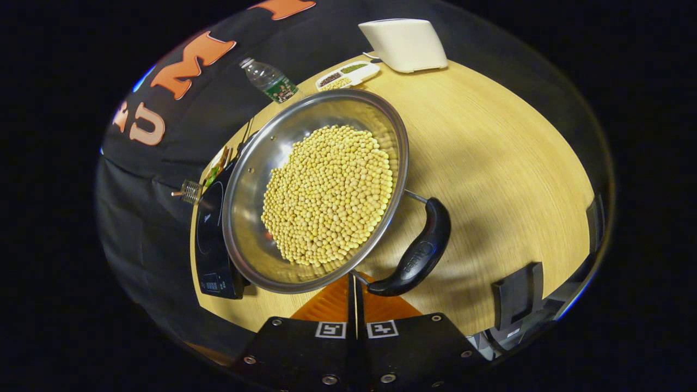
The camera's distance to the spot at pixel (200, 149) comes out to 24 inches.
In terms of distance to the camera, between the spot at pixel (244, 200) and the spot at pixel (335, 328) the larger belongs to the spot at pixel (244, 200).
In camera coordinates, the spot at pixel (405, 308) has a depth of 3 inches.
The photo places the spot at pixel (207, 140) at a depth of 24 inches.
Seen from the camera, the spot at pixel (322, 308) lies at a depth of 3 inches.
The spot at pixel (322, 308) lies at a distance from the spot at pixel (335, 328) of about 1 inch.
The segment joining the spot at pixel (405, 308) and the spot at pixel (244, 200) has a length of 10 inches.
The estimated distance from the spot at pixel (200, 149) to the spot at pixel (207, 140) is 3 inches.
